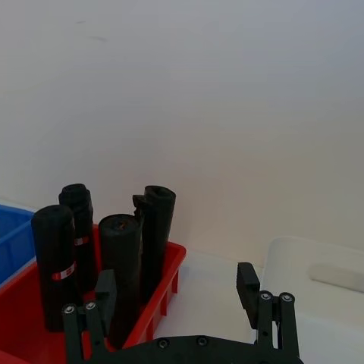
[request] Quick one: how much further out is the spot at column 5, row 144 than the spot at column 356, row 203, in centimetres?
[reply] 19.3 cm.
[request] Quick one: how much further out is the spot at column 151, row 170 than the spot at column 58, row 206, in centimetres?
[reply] 19.8 cm.
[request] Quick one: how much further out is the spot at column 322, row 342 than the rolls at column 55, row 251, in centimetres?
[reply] 6.3 cm.
